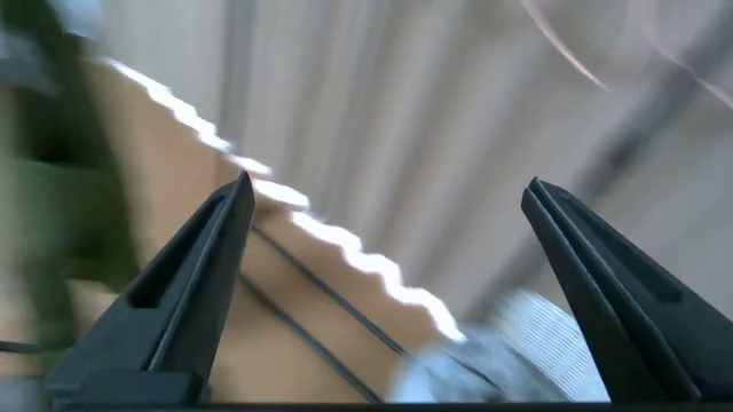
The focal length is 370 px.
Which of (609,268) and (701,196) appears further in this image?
(701,196)

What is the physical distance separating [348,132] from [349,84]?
13.0 cm

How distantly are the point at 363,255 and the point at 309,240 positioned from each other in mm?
177

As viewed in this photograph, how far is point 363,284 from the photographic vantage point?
1113 millimetres

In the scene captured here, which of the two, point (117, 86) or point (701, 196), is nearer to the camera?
point (701, 196)

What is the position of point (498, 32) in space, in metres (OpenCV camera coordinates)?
(0.263, -0.337, 0.724)

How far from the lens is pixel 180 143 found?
4.445ft

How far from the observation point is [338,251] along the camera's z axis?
1.178 meters

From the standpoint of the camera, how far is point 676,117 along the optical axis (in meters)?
0.649

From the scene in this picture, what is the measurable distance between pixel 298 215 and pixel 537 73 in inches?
32.33

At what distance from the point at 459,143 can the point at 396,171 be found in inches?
7.43

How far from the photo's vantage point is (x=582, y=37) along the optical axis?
2.148ft

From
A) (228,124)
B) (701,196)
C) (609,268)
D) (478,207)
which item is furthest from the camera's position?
(228,124)

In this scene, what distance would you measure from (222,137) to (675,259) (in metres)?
1.371

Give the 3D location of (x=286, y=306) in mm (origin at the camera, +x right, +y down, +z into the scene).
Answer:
(-208, 272, 1006)

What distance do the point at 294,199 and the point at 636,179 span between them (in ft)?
3.113

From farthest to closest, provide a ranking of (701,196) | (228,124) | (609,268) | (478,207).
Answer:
(228,124) > (478,207) > (701,196) > (609,268)

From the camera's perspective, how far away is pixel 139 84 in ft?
4.772

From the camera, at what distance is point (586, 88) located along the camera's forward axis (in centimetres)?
68.4

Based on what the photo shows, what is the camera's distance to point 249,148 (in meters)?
1.302

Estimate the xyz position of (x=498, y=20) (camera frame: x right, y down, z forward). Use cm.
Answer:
(25.8, -35.5, 70.9)

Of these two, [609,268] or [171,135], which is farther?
[171,135]

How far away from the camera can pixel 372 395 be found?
0.893 meters
